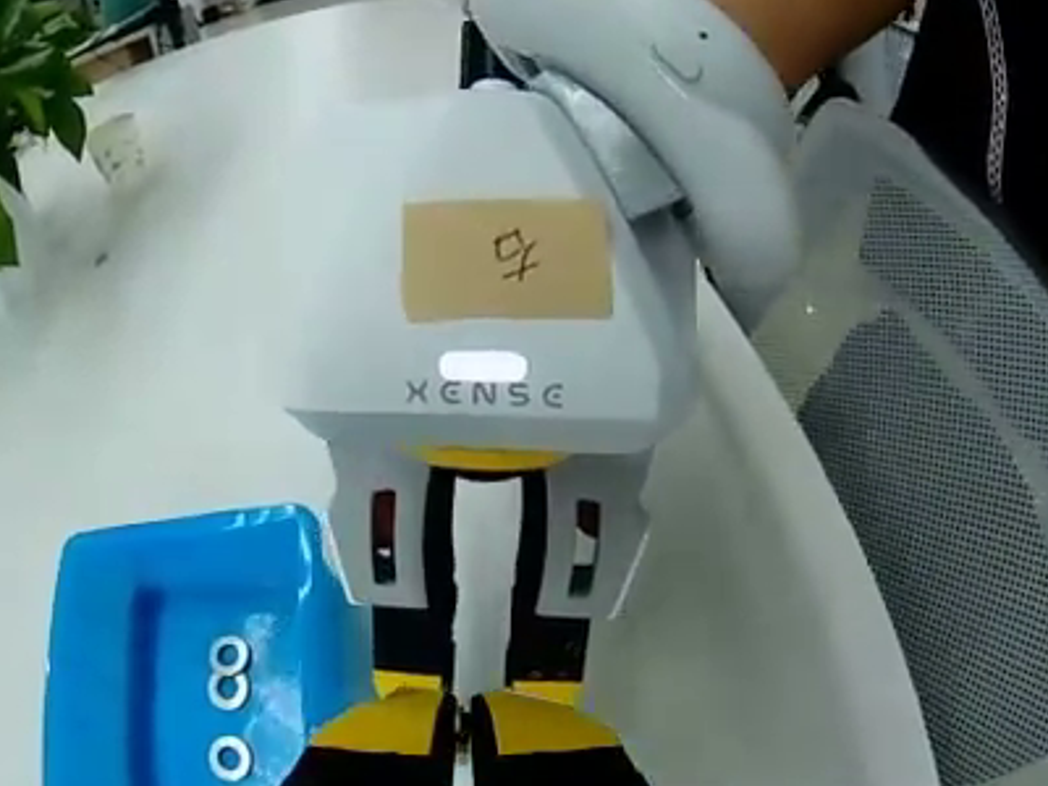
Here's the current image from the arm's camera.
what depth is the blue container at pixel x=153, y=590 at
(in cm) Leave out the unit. 23.0
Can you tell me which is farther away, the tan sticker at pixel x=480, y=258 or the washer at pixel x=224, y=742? washer
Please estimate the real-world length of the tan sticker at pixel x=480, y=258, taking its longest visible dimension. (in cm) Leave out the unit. 2.5
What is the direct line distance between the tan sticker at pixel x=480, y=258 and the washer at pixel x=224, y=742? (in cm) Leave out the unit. 21.8
